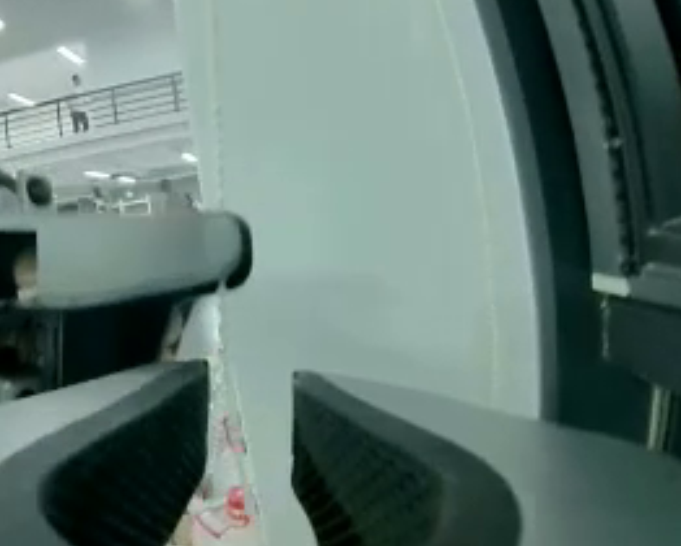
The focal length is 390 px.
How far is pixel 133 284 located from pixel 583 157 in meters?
0.298

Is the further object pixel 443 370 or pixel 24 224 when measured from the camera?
pixel 443 370

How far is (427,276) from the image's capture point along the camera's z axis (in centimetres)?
29.7

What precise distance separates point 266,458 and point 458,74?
326 millimetres

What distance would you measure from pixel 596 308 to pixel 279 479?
27.5 cm

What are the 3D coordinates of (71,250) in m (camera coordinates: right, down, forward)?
(-0.088, -0.004, 0.112)

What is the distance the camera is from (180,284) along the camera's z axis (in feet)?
0.416

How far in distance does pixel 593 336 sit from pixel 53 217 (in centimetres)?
36.5

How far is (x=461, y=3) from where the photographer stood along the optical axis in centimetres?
26.5

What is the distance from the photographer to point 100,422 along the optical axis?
0.227 ft

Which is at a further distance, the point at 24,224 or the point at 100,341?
the point at 100,341

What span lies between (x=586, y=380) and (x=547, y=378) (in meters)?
0.033

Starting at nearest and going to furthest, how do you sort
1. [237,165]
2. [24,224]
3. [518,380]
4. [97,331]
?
[24,224]
[97,331]
[237,165]
[518,380]

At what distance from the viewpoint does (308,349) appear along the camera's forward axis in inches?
11.41

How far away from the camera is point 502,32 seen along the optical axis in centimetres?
25.9

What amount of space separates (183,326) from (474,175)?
0.755 feet

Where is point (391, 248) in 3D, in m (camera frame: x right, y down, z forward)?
(0.037, -0.017, 0.288)

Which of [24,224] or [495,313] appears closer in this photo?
[24,224]

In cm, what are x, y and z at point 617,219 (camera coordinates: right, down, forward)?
(19.1, -2.8, 25.2)

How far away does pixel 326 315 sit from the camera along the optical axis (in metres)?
0.288

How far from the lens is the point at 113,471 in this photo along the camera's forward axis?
0.069 meters

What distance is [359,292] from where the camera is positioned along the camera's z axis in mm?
289

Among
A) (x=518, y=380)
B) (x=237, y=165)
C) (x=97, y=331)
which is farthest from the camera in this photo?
(x=518, y=380)
